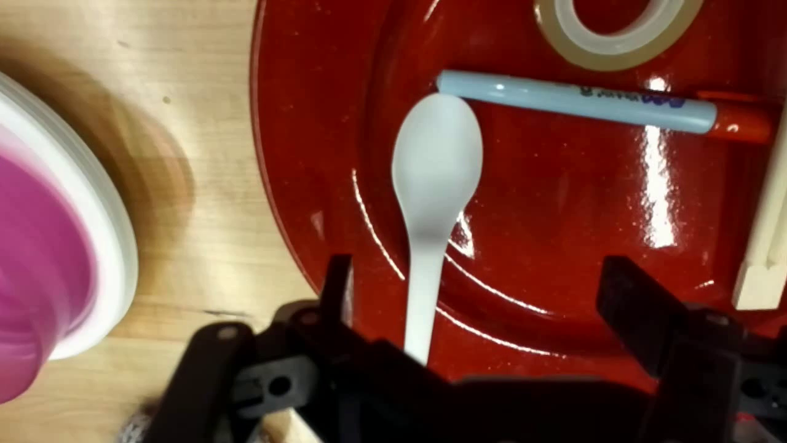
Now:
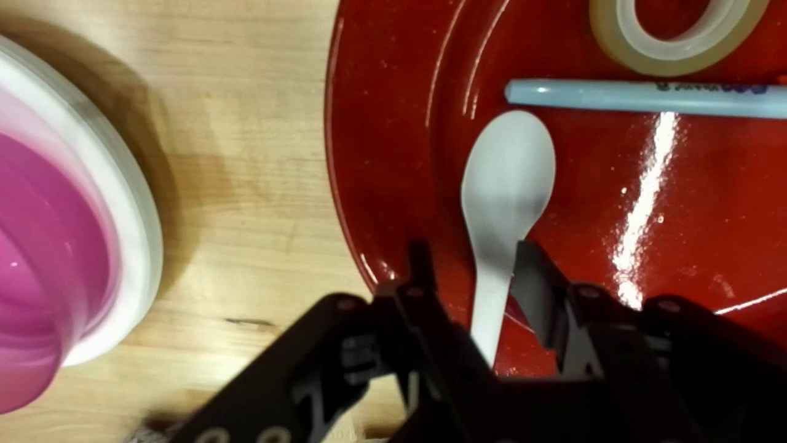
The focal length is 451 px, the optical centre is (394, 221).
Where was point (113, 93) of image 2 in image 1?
[79, 102]
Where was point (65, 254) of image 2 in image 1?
[43, 256]
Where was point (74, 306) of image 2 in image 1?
[56, 304]
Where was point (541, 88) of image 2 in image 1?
[470, 81]
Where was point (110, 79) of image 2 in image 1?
[74, 89]
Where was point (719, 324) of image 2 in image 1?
on the gripper
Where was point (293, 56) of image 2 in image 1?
[241, 60]
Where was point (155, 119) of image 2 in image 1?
[120, 124]
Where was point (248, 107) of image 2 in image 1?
[204, 110]
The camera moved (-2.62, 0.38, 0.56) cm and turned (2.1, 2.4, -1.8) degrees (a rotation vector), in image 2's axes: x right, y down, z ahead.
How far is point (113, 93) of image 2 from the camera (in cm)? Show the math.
In image 1: (79, 102)
Lens distortion: small
Without the rotation = (79, 102) rotated by (-2.1, -2.4, 1.8) degrees = (57, 106)
Shift in x = 57 - 113 = -56 px
Pixels from centre = 57 - 394 = -337 px
Depth = (focal length × move right - pixels from centre × move ahead) / shift = (451 × (-2.62) - (-337) × 0.56) / (-56) = (-1181.62 - (-188.72)) / (-56) = -992.9 / (-56) = 17.7 cm
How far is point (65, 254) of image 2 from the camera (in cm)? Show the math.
In image 1: (43, 256)
Lens distortion: small
Without the rotation = (43, 256) rotated by (-2.1, -2.4, 1.8) degrees = (9, 262)
Shift in x = 9 - 65 = -56 px
Pixels from centre = 9 - 394 = -385 px
Depth = (focal length × move right - pixels from centre × move ahead) / shift = (451 × (-2.62) - (-385) × 0.56) / (-56) = (-1181.62 - (-215.6)) / (-56) = -966.02 / (-56) = 17.3 cm
